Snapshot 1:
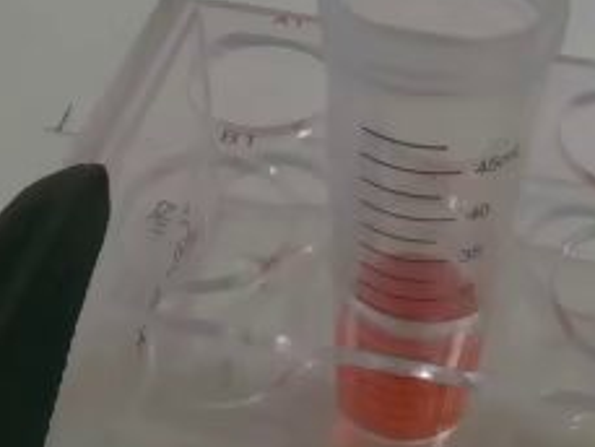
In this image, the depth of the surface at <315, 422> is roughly 7.7 inches.
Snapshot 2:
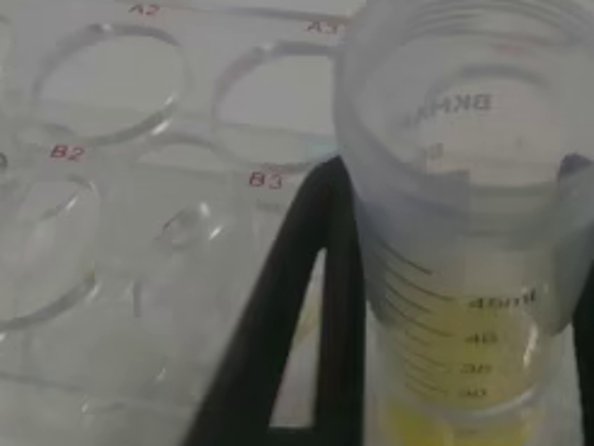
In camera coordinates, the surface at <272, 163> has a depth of 8.7 inches.
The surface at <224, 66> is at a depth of 9.6 inches.
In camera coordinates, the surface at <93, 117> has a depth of 9.6 inches.
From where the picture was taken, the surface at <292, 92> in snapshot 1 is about 10.8 inches away.
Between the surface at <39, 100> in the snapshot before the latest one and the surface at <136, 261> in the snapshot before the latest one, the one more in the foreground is the surface at <136, 261> in the snapshot before the latest one.
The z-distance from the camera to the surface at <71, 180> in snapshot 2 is 9.1 inches.
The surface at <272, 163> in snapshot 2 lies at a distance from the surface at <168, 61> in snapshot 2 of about 2.2 inches.
